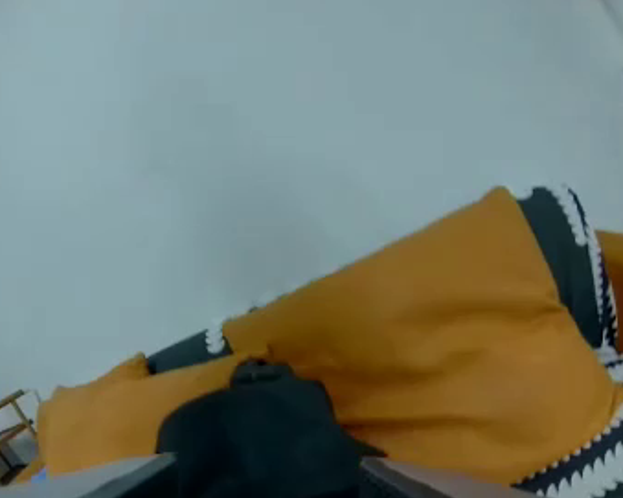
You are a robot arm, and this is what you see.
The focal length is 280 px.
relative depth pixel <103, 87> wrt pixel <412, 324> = 7.5 inches
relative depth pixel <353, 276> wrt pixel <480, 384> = 4.7 inches
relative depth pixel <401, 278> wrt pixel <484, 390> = 3.8 inches
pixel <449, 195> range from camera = 20.2 inches
